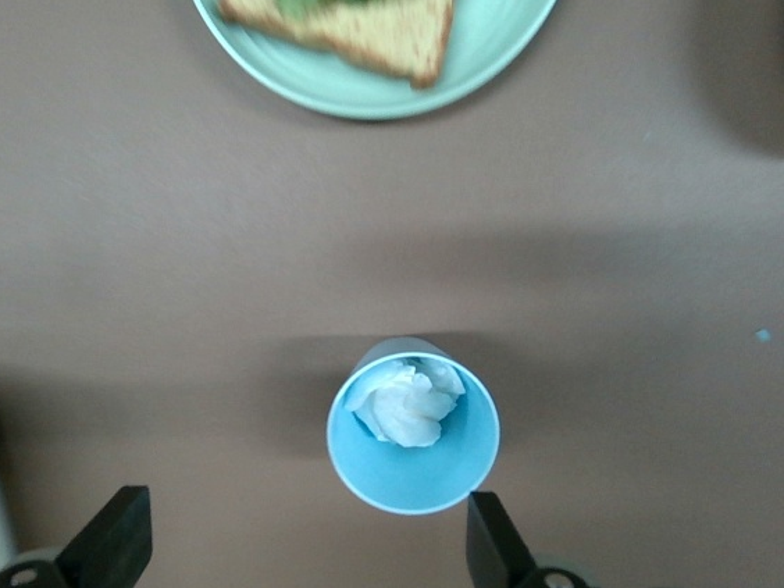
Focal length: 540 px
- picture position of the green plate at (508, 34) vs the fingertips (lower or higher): higher
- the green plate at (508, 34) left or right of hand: right
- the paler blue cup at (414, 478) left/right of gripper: right
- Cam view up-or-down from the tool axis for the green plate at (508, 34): up
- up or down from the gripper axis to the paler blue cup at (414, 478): down
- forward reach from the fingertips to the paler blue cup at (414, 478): 10.8 cm
